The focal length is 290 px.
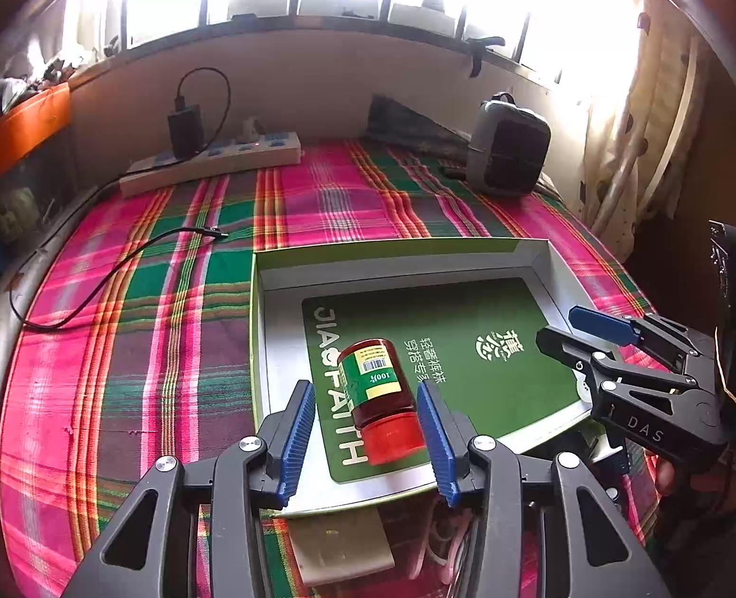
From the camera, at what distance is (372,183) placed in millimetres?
327

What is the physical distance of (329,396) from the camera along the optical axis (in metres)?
0.150

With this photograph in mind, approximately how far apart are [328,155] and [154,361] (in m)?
0.343

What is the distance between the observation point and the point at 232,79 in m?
0.311

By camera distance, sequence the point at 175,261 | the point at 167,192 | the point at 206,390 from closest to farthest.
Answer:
the point at 206,390
the point at 175,261
the point at 167,192

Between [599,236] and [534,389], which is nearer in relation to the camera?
[534,389]

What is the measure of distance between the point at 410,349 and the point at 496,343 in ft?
0.211

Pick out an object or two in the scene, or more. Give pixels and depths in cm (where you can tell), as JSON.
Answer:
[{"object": "shallow green-floored box", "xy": [540, 260], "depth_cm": 23.5}, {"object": "red cap", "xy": [392, 439], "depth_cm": 11.5}, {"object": "loose black cable", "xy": [107, 278]}]

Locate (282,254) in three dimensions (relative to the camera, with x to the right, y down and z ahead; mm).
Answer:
(-53, -28, 177)

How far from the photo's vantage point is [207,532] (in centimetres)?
9.1

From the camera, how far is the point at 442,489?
0.235 feet

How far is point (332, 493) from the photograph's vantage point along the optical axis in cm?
11.5

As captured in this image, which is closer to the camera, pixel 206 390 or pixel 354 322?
pixel 206 390

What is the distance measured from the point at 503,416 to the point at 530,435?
0.91 inches

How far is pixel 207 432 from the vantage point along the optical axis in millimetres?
126

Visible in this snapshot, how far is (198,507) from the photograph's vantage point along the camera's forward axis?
5.8cm

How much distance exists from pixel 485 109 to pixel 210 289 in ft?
1.185

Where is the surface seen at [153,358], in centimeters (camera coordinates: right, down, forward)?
(-13.8, 3.6, 14.9)
